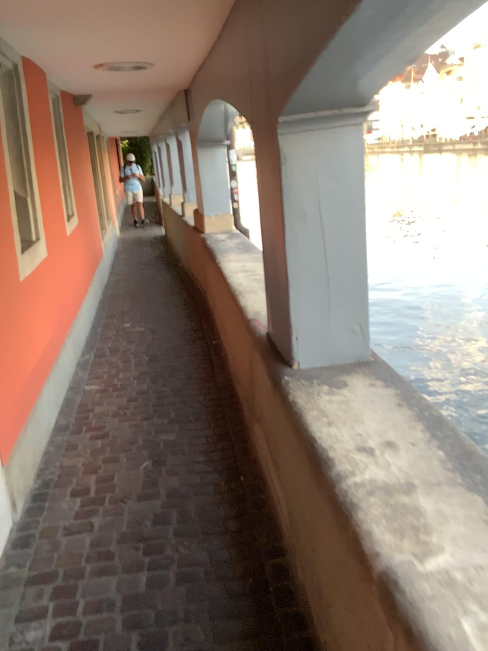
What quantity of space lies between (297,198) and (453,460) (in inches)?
39.0

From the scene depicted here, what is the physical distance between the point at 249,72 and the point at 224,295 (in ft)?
6.02

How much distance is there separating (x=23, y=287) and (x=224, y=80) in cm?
151

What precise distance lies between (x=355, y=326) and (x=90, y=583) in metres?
1.31

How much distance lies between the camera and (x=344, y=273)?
2083 mm

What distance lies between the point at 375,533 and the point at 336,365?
0.97 metres

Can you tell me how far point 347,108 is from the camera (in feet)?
5.99

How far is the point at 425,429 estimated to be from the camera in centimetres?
163

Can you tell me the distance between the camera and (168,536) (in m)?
2.27

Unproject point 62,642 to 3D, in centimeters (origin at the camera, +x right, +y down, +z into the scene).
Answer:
(-56, 97, 178)

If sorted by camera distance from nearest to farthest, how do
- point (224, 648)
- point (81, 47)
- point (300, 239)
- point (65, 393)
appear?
point (224, 648)
point (300, 239)
point (81, 47)
point (65, 393)

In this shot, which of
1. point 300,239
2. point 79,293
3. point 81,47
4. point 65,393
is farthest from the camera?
point 79,293

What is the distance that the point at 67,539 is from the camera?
7.48 feet

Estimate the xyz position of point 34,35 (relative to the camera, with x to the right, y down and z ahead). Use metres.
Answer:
(-0.97, -1.33, 2.70)

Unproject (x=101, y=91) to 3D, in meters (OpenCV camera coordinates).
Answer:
(-1.18, -1.94, 4.87)

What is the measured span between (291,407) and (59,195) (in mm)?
3098

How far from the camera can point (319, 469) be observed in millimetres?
1529

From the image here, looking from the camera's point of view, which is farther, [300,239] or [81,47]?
[81,47]

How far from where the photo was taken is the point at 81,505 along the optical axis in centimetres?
250

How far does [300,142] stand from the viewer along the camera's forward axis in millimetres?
1939

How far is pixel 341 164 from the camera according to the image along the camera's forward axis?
77.7 inches

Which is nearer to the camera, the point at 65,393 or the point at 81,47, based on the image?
the point at 81,47

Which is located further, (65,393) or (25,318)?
(65,393)
